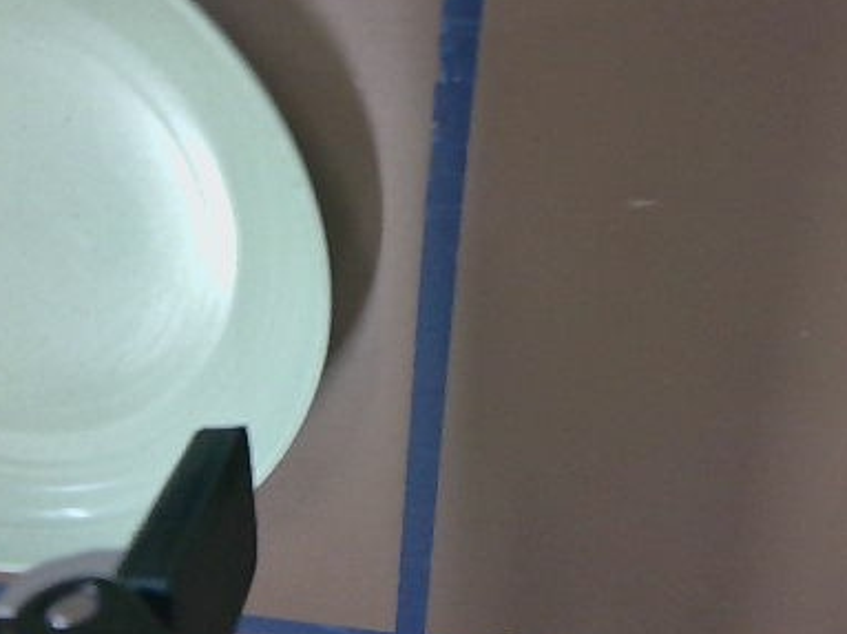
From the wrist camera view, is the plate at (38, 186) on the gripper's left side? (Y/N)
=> Y
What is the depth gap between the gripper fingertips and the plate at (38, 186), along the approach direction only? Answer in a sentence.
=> For the fingertips to be even with the plate at (38, 186), the arm must advance 10.7 cm.
